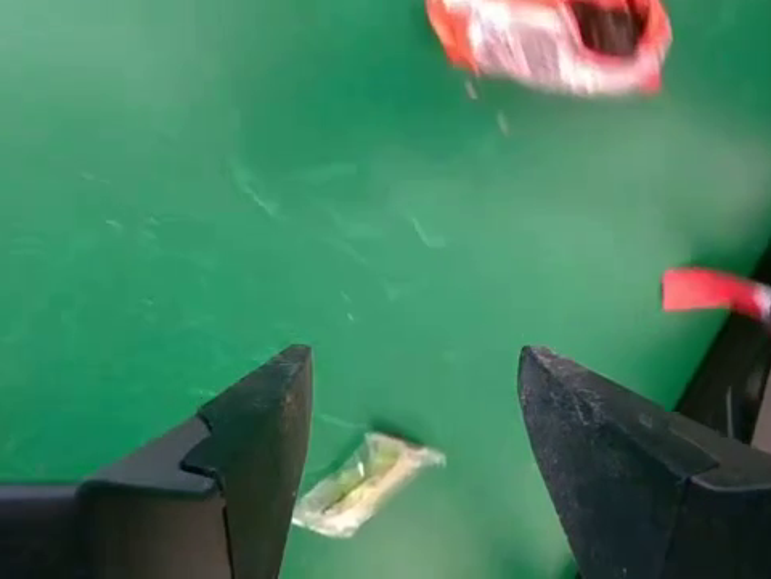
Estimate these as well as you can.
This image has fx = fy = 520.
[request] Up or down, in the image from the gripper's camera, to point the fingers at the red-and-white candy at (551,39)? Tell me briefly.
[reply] I'd say up.
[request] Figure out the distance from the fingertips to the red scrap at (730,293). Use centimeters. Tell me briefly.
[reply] roughly 14.8 cm
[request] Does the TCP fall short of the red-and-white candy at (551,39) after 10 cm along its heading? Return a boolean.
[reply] false
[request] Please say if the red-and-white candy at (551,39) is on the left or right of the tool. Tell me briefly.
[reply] Looks like right.
